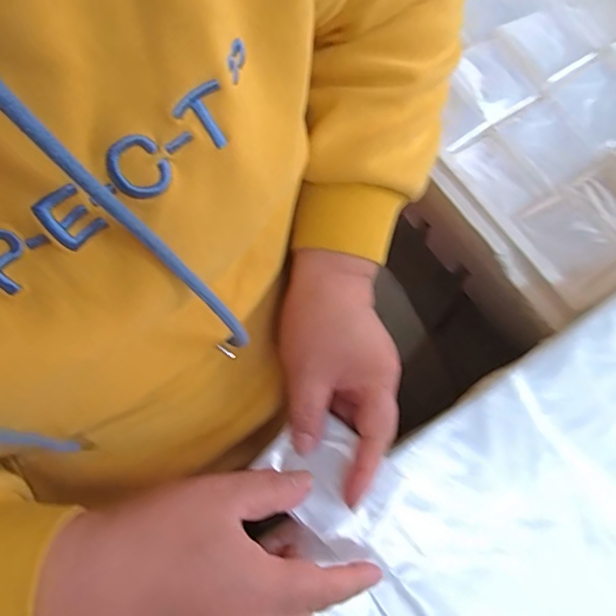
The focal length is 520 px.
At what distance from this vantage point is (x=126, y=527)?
244mm

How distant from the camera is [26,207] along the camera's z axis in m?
0.187

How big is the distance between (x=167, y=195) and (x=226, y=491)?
0.517 ft

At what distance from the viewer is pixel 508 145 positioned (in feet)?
1.679

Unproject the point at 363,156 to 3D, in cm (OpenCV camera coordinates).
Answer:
(3.4, -9.2, 31.7)

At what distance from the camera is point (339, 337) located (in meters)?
0.314

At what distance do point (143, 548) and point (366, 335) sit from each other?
0.541 feet

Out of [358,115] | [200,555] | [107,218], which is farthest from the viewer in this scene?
[358,115]

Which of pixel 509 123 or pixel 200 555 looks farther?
pixel 509 123

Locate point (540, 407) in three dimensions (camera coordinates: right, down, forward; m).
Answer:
(0.156, 0.067, 0.349)

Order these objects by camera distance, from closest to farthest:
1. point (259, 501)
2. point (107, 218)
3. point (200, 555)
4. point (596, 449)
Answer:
point (107, 218) → point (200, 555) → point (259, 501) → point (596, 449)

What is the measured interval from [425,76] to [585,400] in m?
0.235

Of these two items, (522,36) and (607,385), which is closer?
(607,385)

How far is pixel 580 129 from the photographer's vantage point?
50.9 cm

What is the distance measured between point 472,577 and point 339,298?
0.192 meters

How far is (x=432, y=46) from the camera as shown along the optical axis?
31.1 cm

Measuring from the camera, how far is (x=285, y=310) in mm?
330

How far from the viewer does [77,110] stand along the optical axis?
0.578 ft

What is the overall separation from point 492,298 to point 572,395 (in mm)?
185

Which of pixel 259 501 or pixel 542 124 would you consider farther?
pixel 542 124

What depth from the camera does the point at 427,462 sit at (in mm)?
340

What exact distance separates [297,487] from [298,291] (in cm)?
11.7

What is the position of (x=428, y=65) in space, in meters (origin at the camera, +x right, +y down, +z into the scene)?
(0.073, -0.146, 0.314)
